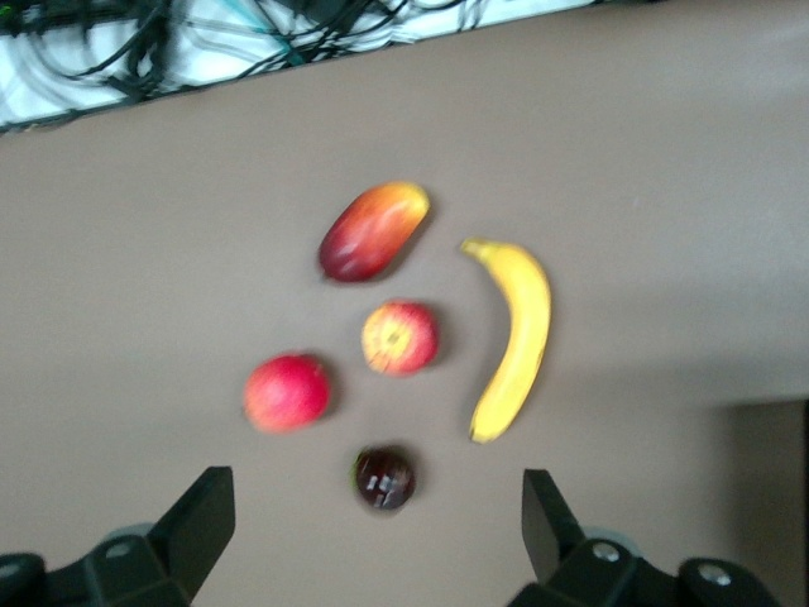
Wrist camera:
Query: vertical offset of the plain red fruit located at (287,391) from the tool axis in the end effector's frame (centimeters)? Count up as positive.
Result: -3.9
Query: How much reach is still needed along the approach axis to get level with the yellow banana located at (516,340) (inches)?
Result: 10.9
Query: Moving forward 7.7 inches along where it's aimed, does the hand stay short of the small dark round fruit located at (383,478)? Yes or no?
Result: yes
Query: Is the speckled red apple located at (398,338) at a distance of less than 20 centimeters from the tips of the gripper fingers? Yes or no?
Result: no
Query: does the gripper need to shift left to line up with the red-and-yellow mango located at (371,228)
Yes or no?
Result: yes
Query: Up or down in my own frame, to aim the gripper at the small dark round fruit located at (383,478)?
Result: down
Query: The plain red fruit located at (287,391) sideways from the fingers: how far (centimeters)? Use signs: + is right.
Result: -10.2
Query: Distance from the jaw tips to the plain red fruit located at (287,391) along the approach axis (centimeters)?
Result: 28.5
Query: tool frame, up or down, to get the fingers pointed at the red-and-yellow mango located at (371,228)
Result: up
